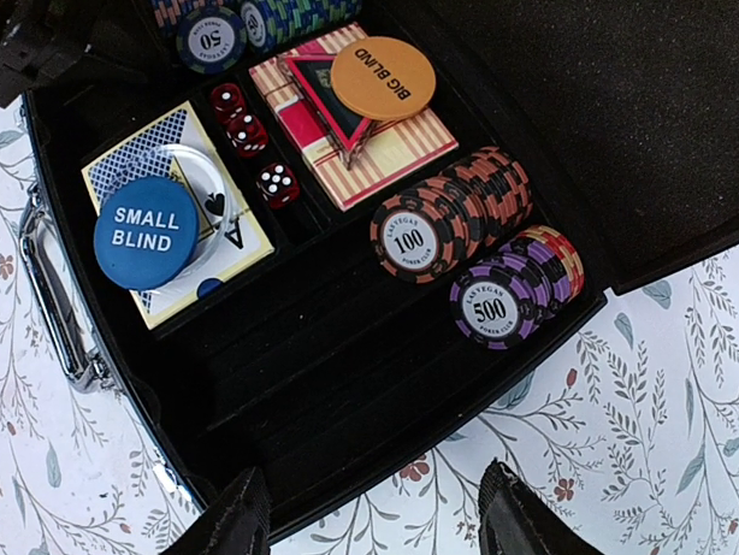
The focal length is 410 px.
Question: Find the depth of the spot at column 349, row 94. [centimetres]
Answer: 16.8 cm.

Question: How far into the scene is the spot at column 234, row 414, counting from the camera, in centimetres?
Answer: Roughly 15.5 cm.

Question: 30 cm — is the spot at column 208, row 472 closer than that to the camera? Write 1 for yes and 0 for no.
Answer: 1

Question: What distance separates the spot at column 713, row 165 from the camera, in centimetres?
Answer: Its depth is about 12.1 cm.

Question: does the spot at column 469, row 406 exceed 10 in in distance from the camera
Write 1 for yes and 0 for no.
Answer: 0

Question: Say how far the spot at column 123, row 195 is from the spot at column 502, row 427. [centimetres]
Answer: It's about 20.7 cm.

